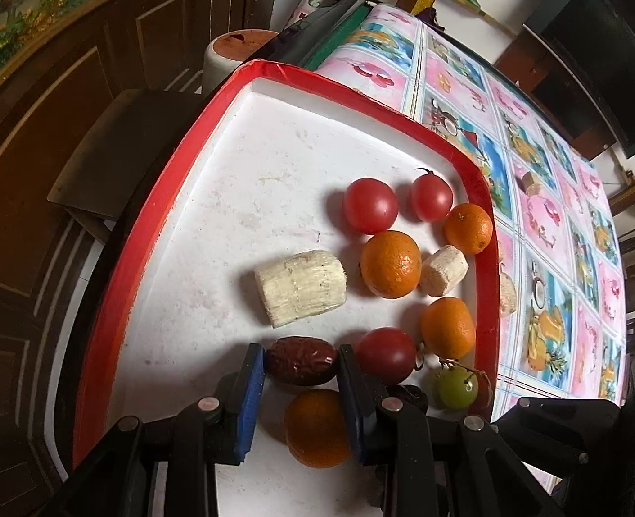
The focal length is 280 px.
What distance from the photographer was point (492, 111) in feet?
1.030

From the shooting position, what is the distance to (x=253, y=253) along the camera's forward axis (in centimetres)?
13.6

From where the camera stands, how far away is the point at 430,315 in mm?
135

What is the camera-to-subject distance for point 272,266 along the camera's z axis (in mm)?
115

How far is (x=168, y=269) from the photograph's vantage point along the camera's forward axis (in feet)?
0.396

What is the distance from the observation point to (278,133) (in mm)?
166

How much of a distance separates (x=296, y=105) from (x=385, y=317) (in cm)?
15.5

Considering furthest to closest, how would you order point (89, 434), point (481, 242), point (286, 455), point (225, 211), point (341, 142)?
point (341, 142) → point (481, 242) → point (225, 211) → point (286, 455) → point (89, 434)

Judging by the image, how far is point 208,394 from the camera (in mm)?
107

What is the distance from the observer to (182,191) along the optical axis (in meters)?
0.127

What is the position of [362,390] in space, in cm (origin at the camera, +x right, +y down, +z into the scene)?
(1.5, 4.3, 8.4)

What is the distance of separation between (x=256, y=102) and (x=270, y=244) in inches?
4.32

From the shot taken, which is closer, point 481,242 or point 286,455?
point 286,455

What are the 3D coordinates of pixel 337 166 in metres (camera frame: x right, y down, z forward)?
(0.013, -0.059, 0.172)

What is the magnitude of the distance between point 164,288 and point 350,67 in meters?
0.252

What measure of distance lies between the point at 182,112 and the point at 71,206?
308mm

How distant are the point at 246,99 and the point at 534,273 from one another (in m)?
0.298

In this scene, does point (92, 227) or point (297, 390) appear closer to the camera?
point (297, 390)

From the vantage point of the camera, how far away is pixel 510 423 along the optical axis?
0.098 meters

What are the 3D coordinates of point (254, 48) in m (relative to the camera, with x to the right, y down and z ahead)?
(-0.150, -0.553, 0.558)

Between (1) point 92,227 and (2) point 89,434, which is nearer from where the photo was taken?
(2) point 89,434

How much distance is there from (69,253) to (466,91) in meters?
1.084

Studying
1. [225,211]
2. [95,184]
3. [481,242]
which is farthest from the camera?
[95,184]
